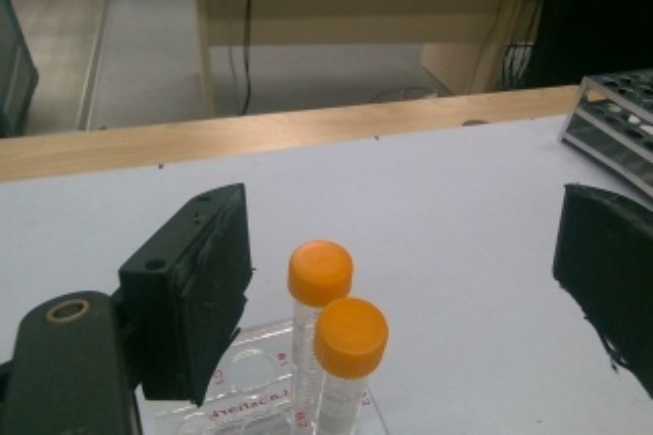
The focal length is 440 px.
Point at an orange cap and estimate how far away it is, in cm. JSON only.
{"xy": [350, 340], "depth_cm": 12.2}
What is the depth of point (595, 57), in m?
1.27
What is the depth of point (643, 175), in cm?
40.0
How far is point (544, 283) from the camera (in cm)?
31.3
